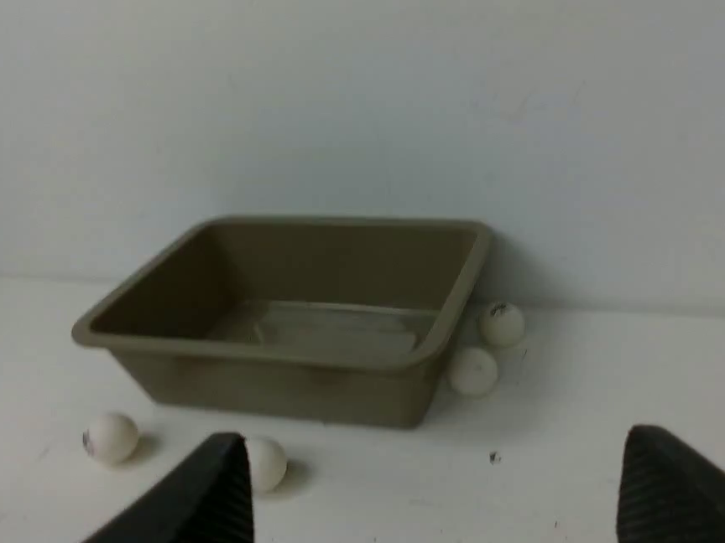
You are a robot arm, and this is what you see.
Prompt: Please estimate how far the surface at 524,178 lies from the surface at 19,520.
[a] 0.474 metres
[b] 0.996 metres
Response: [a]

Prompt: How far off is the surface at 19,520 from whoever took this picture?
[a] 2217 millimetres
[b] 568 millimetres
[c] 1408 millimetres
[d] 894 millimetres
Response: [b]

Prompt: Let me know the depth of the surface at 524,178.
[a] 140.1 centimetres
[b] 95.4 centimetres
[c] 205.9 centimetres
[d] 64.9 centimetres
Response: [d]

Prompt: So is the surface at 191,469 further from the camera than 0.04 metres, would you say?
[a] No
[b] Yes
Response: [b]

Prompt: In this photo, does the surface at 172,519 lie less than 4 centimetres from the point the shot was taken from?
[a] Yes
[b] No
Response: [b]

